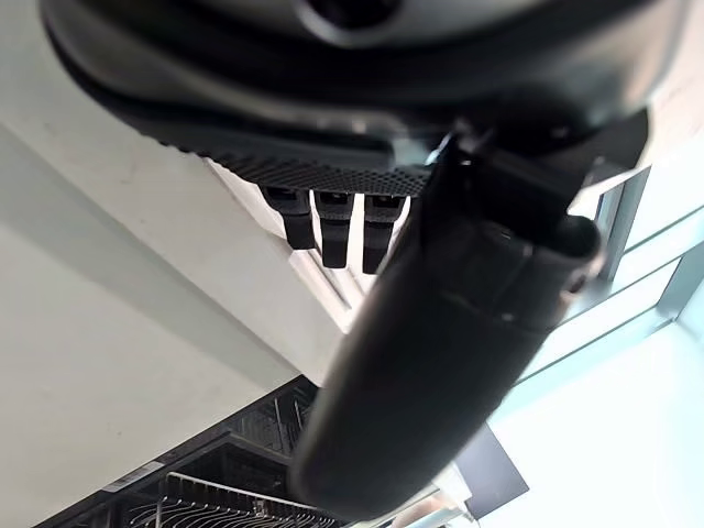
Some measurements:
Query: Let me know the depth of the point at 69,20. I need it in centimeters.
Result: Roughly 4.3 cm.
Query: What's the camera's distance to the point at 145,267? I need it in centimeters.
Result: Roughly 17.5 cm.
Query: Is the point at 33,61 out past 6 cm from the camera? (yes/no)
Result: Yes.
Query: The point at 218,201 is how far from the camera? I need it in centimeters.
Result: Roughly 16.4 cm.
